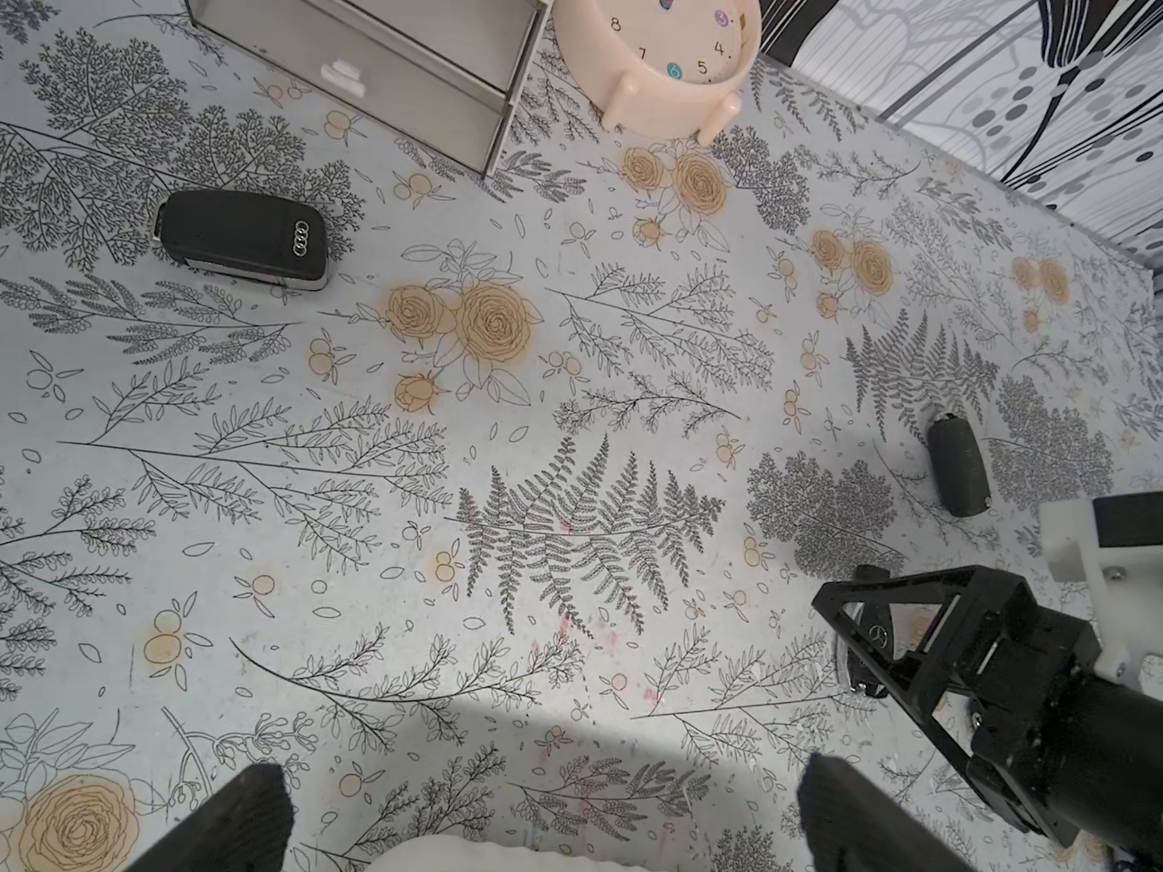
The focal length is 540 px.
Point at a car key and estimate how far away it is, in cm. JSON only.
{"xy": [253, 236], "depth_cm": 23.3}
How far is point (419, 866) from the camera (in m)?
0.194
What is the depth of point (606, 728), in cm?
27.5
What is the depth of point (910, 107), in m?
0.434
